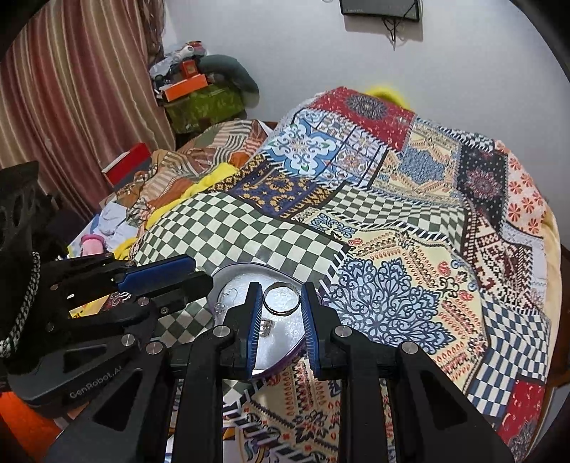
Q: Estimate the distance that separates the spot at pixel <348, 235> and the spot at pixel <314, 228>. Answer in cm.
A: 4 centimeters
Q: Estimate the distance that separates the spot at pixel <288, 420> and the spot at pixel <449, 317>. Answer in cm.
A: 16 centimeters
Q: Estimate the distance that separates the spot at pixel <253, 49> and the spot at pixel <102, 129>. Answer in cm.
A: 122 centimeters
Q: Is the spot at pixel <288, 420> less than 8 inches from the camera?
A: yes
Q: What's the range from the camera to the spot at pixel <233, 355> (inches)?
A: 3 inches
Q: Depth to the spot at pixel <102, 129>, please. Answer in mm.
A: 1090 millimeters
